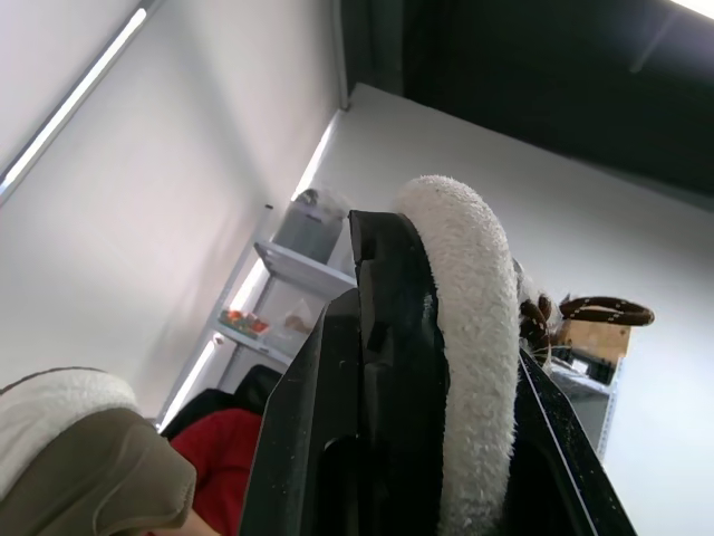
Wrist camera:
The range offset of the spot at (76, 411) beyond the spot at (442, 232) is 0.155m.
Seen from the camera, the spot at (464, 281) lies at a depth of 0.065m.
Relative to the camera, the spot at (474, 275) sits at a depth of 0.065m.
